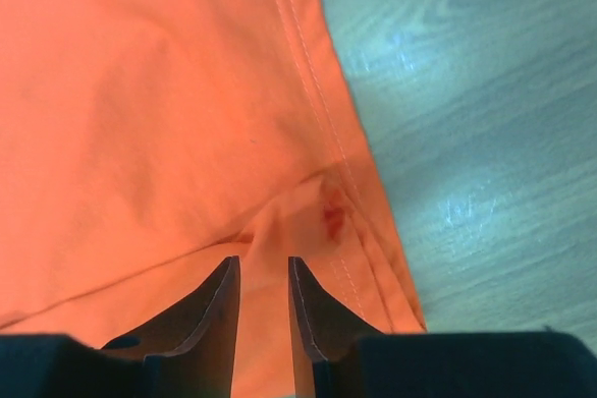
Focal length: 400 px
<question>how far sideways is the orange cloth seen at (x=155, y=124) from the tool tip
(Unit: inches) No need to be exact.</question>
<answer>Left by 2 inches</answer>
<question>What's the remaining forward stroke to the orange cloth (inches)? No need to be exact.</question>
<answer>About 4 inches</answer>
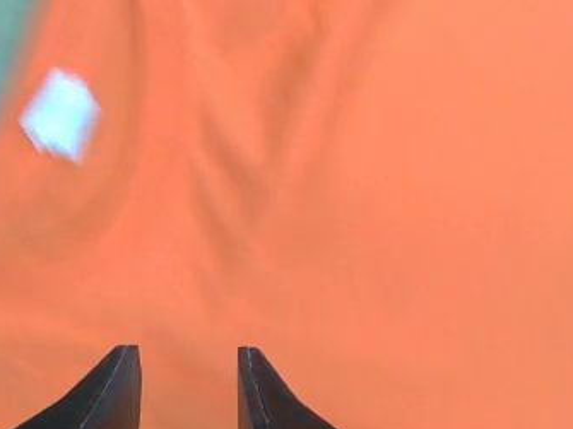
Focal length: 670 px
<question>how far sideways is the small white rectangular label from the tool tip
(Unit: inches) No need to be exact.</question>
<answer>Left by 2 inches</answer>
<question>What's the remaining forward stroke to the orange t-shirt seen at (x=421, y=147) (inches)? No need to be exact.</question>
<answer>About 7 inches</answer>
